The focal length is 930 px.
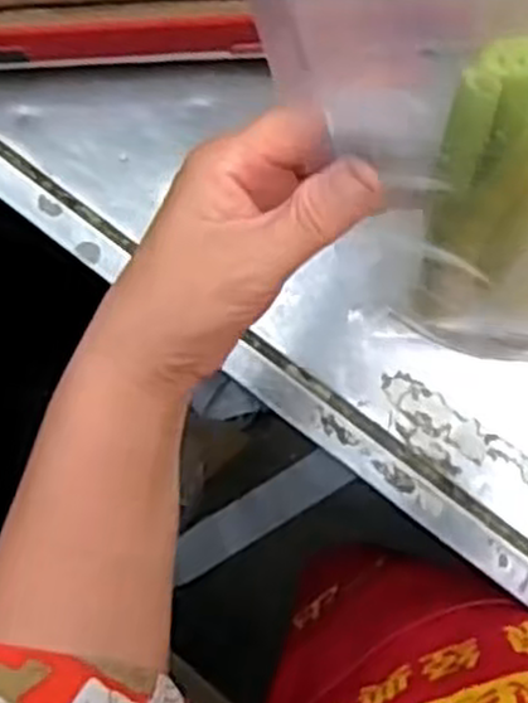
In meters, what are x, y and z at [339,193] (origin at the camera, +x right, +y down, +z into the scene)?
(0.026, -0.053, 0.307)

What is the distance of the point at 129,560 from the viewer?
34.2cm

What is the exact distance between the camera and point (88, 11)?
51.4 cm

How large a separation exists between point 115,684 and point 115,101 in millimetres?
345

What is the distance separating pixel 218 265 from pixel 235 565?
1.011 meters

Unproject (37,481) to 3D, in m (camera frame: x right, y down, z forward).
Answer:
(-0.078, 0.045, 0.343)

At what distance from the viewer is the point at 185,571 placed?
1.283m

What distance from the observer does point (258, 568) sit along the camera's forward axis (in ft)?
4.214

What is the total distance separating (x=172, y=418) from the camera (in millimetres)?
354

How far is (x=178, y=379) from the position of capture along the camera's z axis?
0.348m

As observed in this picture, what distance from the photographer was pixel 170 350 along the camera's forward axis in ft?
1.098

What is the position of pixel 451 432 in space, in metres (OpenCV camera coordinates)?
(0.101, 0.043, 0.490)

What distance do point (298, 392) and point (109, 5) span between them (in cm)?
23.4

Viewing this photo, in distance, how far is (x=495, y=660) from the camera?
0.415 metres

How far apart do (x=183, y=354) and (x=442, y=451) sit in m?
0.201

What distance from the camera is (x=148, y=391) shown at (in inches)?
13.36
